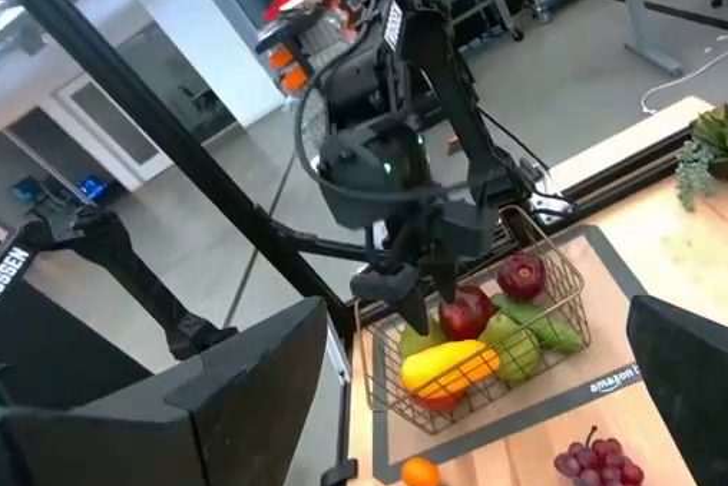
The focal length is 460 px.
> Does the yellow mango surpass 4 inches in width? Write 1 for yes and 0 for no.
0
> Tell me the distance between the camera and the green fruit at [559, 337]. Measure in inches.
22.9
> I'd like the real length of the yellow mango, please. Measure in inches.
4.4
> Which is farther from the spot the photo was taken from, the yellow mango or the potted sprig?
potted sprig
